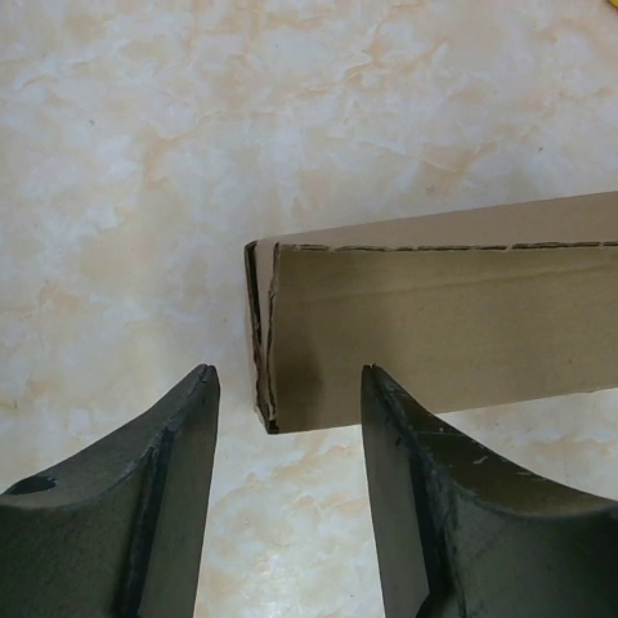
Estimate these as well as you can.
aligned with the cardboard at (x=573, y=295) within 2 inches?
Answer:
no
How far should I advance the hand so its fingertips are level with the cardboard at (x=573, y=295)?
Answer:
about 35 millimetres
